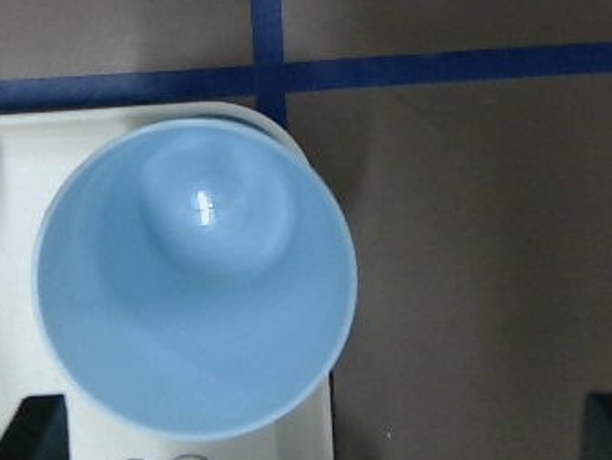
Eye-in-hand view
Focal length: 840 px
[request] Say the depth of the cup at (195, 295). Give it in centimeters. No need to be exact. Digits only.
[reply] 27
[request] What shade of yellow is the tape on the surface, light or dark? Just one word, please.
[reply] Blue
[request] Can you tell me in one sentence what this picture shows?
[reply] A light blue cup, seen from above, sits on a white tray on a grey-brown surface marked with strips of blue tape.
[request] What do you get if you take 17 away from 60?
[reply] It's 43
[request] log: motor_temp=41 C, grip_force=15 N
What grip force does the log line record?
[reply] The log line records a grip force of 15 N.
